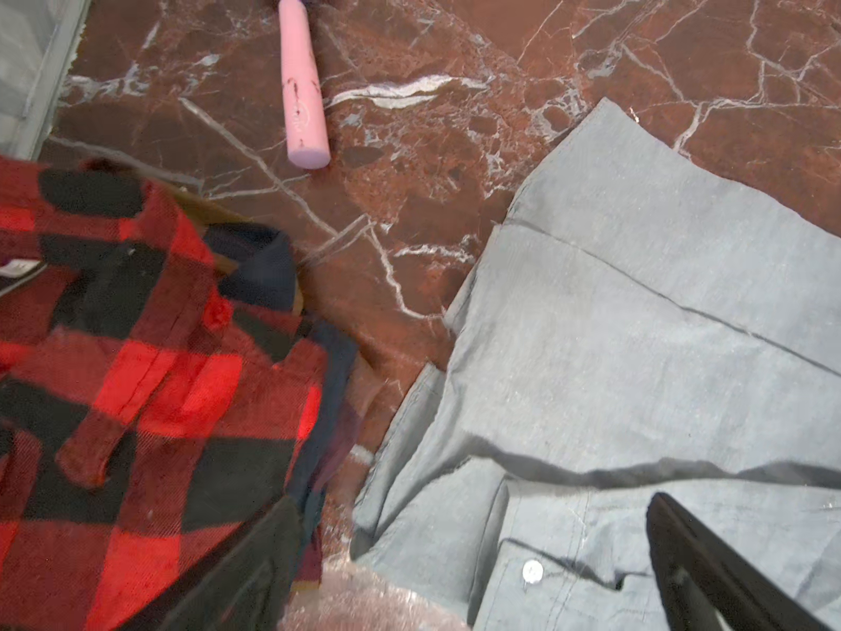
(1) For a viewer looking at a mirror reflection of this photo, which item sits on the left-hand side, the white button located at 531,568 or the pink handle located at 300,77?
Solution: The white button.
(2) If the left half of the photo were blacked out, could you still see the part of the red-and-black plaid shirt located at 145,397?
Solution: No.
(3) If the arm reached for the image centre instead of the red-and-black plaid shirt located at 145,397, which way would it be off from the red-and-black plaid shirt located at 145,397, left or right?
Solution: Right.
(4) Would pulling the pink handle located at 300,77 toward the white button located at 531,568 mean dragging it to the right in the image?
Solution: Yes.
